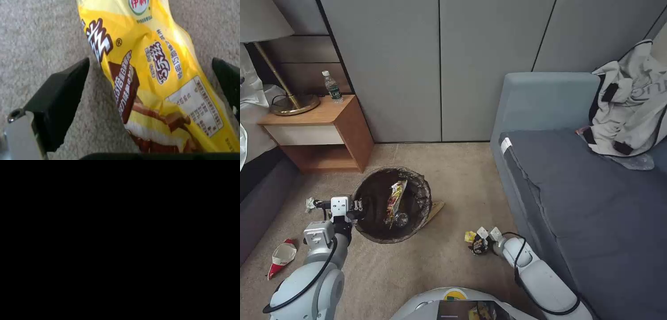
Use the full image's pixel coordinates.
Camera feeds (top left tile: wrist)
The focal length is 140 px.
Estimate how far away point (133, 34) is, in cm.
9.8
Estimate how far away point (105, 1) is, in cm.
9.5
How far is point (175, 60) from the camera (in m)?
0.110
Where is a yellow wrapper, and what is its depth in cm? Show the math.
Pixel: (143, 52)
Edges: (114, 93), (194, 52)
Size in pixels = √((194 − 114)² + (93 − 52)²) = 90 px
True size ≈ 6.8 cm
Depth = focal length × true size ÷ size in pixels = 140 × 6.8 ÷ 90 = 10.6 cm
